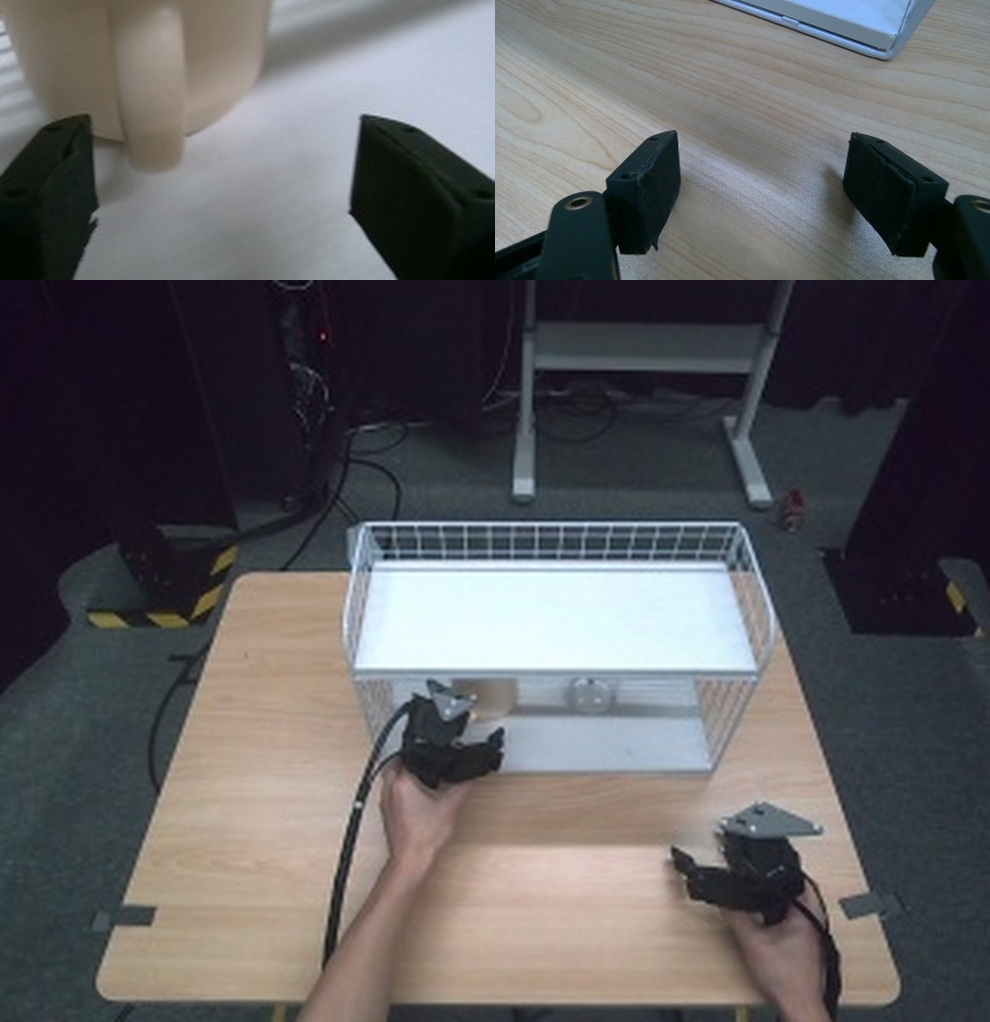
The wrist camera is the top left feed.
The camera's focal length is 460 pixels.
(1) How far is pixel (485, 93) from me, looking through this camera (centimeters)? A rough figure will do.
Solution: It's roughly 17 cm from the lens.
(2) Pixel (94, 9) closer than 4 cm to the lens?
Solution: no
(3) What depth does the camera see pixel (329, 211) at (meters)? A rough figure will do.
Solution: Its depth is about 0.14 m.
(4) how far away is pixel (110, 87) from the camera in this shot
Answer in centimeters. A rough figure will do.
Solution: The depth is 11 cm.
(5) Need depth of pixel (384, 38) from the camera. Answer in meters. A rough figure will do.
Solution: I'd say 0.18 m.
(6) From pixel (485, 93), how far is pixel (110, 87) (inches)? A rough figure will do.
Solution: Around 5 in, point to point.
